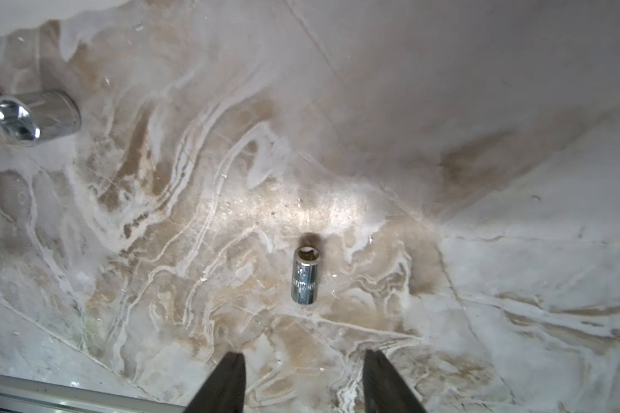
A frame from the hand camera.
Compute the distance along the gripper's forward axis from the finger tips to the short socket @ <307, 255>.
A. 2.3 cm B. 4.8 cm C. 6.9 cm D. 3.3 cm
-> B. 4.8 cm
